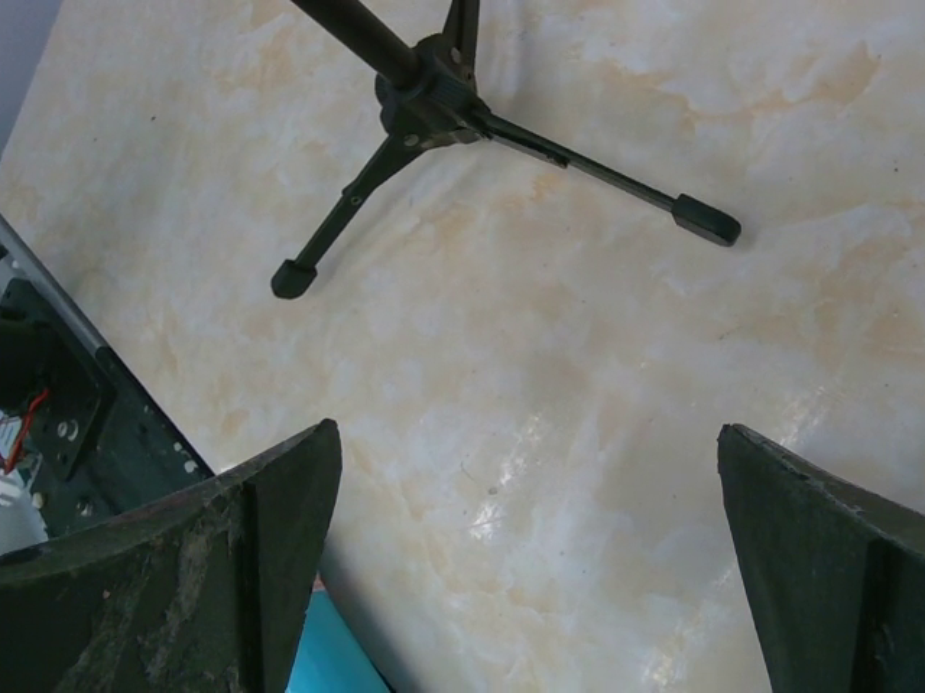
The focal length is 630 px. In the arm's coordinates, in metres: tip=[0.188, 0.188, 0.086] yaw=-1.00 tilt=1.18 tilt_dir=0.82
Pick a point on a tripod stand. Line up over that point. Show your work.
Tripod stand: pixel (435, 114)
Going straight down, the gripper lands at: (646, 457)
Gap right in the image ≈ -0.061 m
Gap up in the image ≈ 0.126 m
Image right, in the arm's axes = (cos(yaw), sin(yaw)) = (cos(-1.00), sin(-1.00)) = (0.540, -0.841)
Image up, in the arm's axes = (-sin(yaw), cos(yaw)) = (0.841, 0.540)
Move = gap right · image right + gap up · image up = -0.061 · (0.540, -0.841) + 0.126 · (0.841, 0.540) = (0.073, 0.119) m
Goal = tip + move = (0.188, 0.188) + (0.073, 0.119) = (0.261, 0.307) m
Distance to move = √(0.073² + 0.119²) = 0.140 m
Already lined up (within 0.02 m)? 0.140 ≥ 0.02, so no
